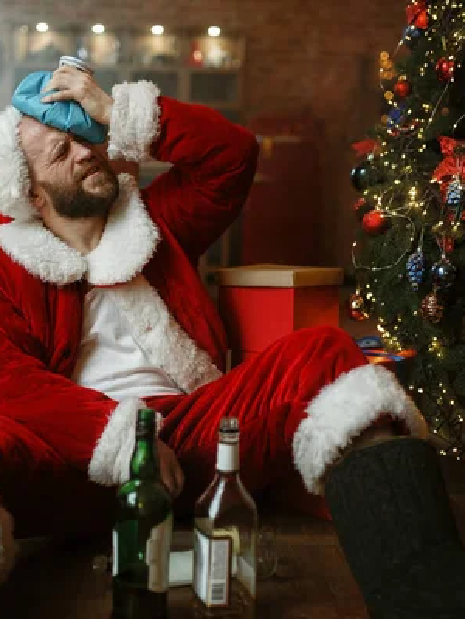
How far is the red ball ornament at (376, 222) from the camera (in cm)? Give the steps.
Opposite edges: (360, 222), (389, 222)
Actual size ≈ 7.2 cm
Apparent size = 389 − 360 = 29 px
Focal length ≈ 800 px
Distance from the camera = focal length × actual size / apparent size = 800 × 7.2 / 29 = 198.6 cm
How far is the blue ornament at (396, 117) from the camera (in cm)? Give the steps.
Opposite edges: (396, 105), (396, 132)
Actual size ≈ 7.1 cm
Apparent size = 132 − 105 = 27 px
Distance from the camera = focal length × actual size / apparent size = 800 × 7.1 / 27 = 210.4 cm
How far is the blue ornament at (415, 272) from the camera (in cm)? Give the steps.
Opposite edges: (416, 248), (416, 291)
Actual size ≈ 10.2 cm
Apparent size = 291 − 248 = 43 px
Distance from the camera = focal length × actual size / apparent size = 800 × 10.2 / 43 = 189.8 cm
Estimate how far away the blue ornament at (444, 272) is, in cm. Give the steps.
Opposite edges: (442, 255), (442, 289)
Actual size ≈ 7.7 cm
Apparent size = 289 − 255 = 34 px
Distance from the camera = focal length × actual size / apparent size = 800 × 7.7 / 34 = 181.2 cm
